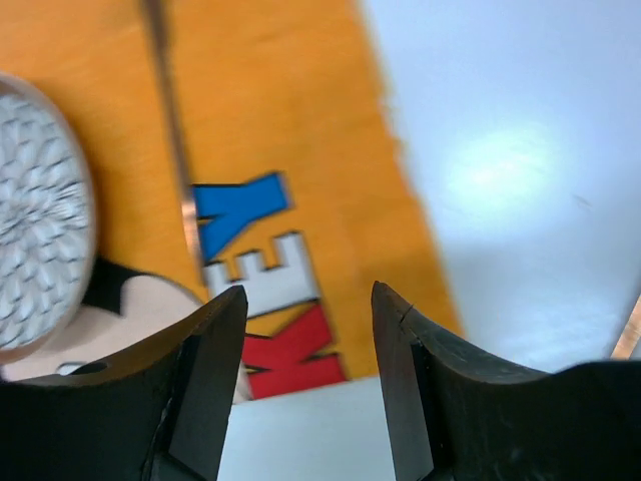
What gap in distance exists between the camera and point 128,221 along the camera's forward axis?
10.97 inches

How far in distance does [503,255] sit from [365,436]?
0.429 feet

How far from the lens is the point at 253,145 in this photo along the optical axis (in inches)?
9.81

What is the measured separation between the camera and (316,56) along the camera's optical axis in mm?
236

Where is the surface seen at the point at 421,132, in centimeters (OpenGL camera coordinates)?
(5.5, 6.2, -22.0)

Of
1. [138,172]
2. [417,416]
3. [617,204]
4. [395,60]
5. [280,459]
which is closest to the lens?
[417,416]

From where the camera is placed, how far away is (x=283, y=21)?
24.2 cm

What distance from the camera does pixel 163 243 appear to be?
0.270 metres

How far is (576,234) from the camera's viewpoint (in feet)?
0.650

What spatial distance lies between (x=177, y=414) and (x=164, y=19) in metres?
0.276

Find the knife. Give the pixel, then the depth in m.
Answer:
[170,130], 0.267 m

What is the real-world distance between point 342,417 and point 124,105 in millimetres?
256

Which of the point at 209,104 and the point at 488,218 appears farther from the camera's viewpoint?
the point at 209,104

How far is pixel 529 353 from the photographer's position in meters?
0.205

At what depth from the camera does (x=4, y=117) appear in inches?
11.66

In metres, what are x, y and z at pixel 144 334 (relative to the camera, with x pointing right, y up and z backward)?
(-0.125, -0.064, -0.277)

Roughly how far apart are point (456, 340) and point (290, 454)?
0.642ft

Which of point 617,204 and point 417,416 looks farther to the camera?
point 617,204
